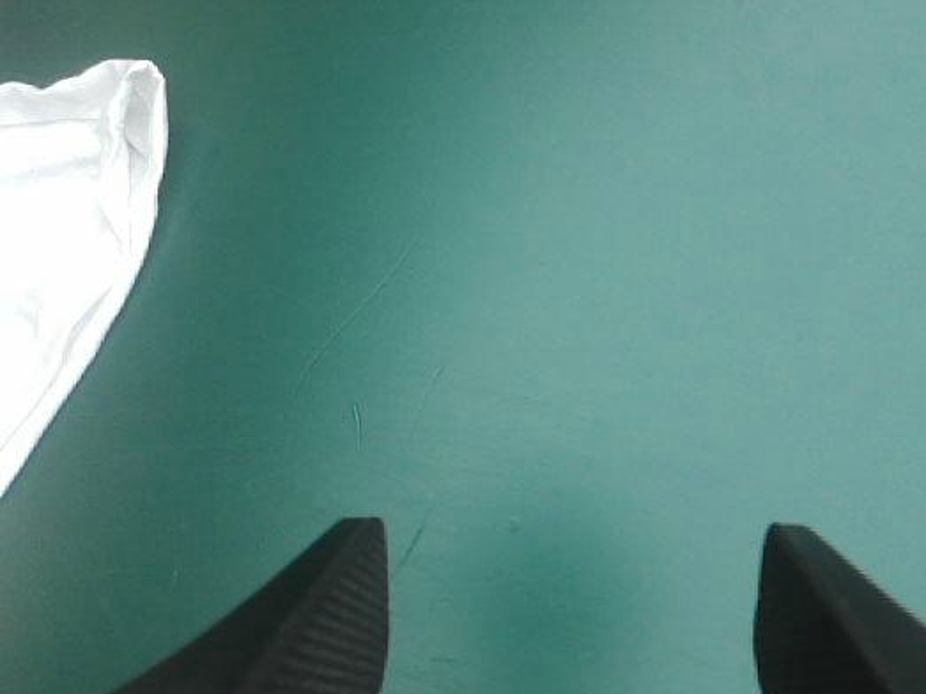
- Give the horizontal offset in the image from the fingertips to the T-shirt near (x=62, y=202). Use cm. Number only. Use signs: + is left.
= 20.1
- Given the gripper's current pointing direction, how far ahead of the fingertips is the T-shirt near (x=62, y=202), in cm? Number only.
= 24.5
